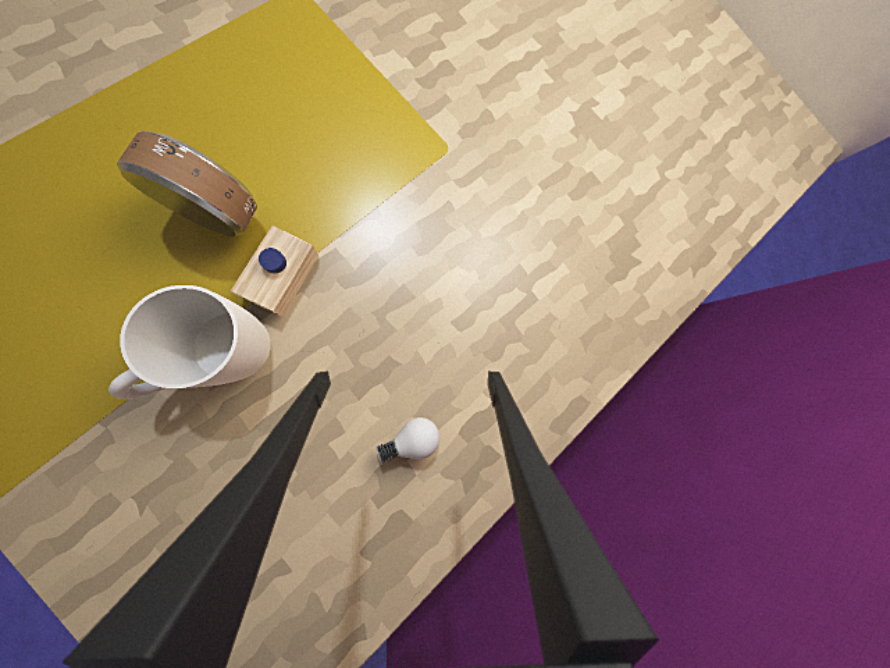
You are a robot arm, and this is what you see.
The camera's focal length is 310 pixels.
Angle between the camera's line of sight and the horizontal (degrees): 78
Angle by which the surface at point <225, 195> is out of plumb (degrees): 29
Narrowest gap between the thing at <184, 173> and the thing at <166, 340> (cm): 5.9
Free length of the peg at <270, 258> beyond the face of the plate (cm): 1.0
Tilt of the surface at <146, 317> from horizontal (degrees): 90
